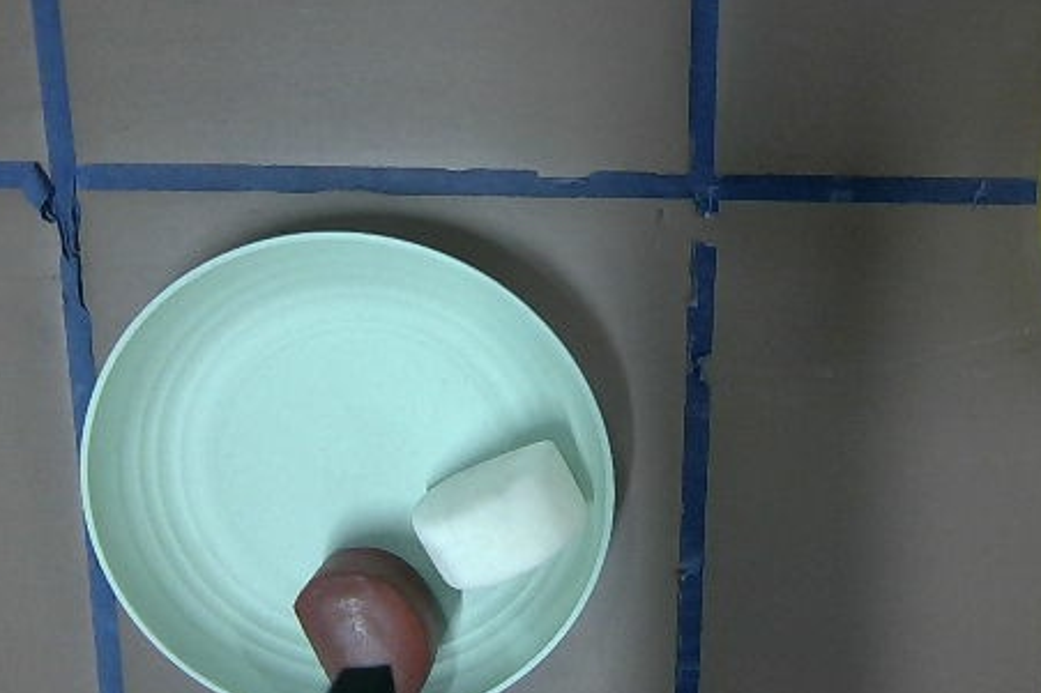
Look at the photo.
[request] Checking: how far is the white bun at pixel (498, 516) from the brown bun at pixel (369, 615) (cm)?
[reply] Around 6.3 centimeters, point to point.
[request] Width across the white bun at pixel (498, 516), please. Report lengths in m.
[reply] Something like 0.059 meters.
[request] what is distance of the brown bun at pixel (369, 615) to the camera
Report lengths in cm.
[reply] Looks like 39.6 centimeters.
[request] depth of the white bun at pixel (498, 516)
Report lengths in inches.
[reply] Roughly 15.3 inches.
